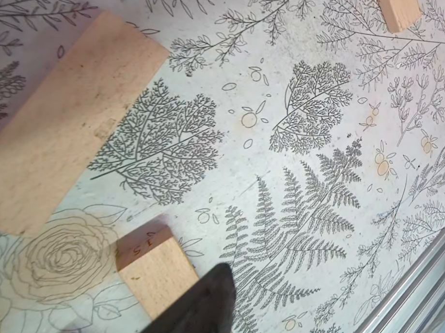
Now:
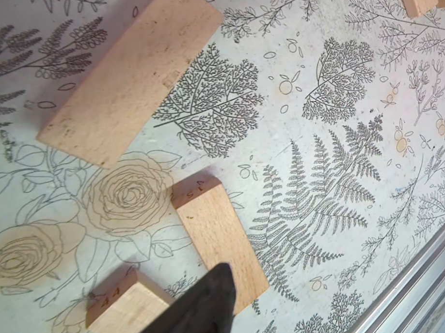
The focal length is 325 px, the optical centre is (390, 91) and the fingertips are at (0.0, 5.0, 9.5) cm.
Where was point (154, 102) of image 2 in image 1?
[85, 156]
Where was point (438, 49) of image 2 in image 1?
[423, 63]
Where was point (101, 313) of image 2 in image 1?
out of view
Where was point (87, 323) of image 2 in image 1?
out of view
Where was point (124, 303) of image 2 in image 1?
out of view
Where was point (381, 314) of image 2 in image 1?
out of view
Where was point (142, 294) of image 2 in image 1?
out of view
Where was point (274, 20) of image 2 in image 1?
[233, 47]
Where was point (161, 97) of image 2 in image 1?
[94, 148]
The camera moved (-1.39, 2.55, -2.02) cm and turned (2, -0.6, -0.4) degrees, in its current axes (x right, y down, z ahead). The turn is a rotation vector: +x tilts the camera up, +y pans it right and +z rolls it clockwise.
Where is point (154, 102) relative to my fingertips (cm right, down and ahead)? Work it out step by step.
Match in image 1: (85, 156)
Lens distortion: small
Corrected for the turn = (85, 156) rotated by (-2, 0.6, 0.4) degrees = (89, 165)
Disparity in x = 89 - 154 = -65 px
Pixels from centre = 89 - 390 = -301 px
Depth = (focal length * move right - pixels from centre * move ahead) / disparity = (325 * (-1.39) - (-301) * (-2.02)) / (-65) = (-451.75 - 608.02) / (-65) = -1059.77 / (-65) = 16.3 cm
Right of the camera = (x - centre x) * depth / focal length = (154 - 390) * 16.3 / 325 = -11.8 cm
Down from the camera = (y - centre y) * depth / focal length = (102 - 91) * 16.3 / 325 = 0.6 cm
From the fingertips = (right, down, depth) - fingertips = (-11.8, 0.6, 16.3) - (0.0, 5.0, 9.5) = (-11.8, -4.4, 6.8) cm
If I closed now, would that point be between the fingertips? no
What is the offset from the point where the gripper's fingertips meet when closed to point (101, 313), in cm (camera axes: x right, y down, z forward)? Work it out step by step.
Match in image 1: out of view, so can't triangulate
Estimated depth ~ 15.5 cm
Right of the camera ~ -13.9 cm
Down from the camera ~ 10.0 cm
From the fingertips = (right, down, depth) - fingertips = (-13.9, 10.0, 15.5) - (0.0, 5.0, 9.5) = (-13.9, 5.0, 6.0) cm
If I closed now, would that point be between the fingertips? no
